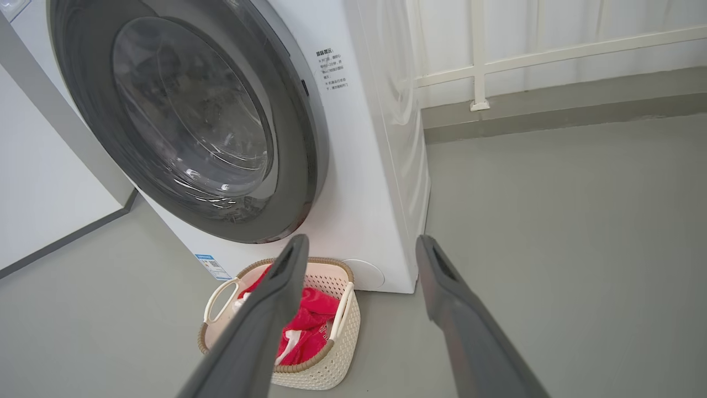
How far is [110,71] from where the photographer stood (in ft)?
1.379

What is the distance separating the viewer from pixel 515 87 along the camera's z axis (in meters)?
1.216

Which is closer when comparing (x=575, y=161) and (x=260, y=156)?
(x=260, y=156)

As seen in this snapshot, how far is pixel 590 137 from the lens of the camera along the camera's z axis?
2.980 feet

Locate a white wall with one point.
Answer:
[33,194]

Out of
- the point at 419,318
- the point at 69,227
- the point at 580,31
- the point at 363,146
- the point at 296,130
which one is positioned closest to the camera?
the point at 296,130

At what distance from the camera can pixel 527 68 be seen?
3.794ft

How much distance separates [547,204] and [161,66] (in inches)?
36.37

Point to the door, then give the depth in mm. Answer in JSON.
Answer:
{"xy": [299, 166], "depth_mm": 398}

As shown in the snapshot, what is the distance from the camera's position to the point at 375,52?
384 mm

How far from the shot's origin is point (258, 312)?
7.5cm

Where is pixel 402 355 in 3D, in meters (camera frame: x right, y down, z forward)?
(0.099, 0.268, 0.537)

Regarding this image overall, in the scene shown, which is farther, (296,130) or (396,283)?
(396,283)

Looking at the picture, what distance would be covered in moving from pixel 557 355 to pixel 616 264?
0.863 feet

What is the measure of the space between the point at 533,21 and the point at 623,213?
2.773 ft

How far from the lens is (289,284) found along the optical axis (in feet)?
0.283

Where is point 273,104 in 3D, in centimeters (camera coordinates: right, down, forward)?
(-10.3, -15.3, 35.1)

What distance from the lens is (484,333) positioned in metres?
0.068

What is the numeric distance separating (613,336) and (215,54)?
2.570 ft
